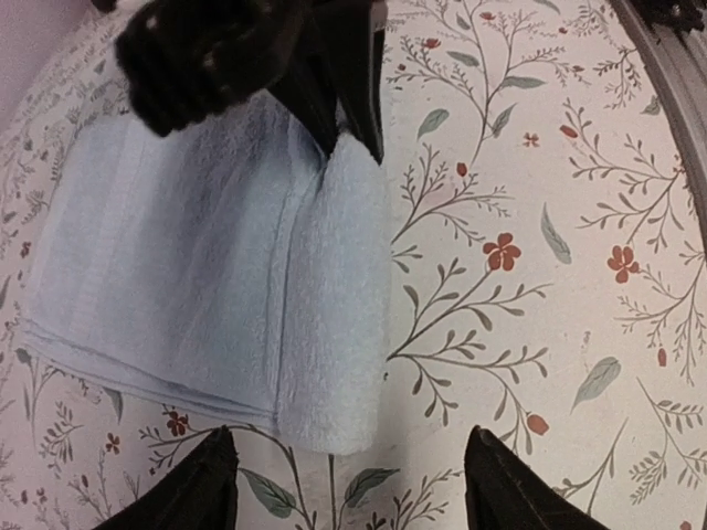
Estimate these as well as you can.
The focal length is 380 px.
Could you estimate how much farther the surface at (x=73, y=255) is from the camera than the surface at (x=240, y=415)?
approximately 0.051m
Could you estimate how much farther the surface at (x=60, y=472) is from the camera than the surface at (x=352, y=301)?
approximately 0.025m
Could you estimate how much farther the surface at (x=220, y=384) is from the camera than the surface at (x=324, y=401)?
approximately 0.038m
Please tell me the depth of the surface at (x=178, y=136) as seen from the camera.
approximately 0.212m
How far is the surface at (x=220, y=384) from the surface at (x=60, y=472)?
approximately 0.142m
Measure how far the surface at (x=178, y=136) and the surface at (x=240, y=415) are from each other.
approximately 0.169m
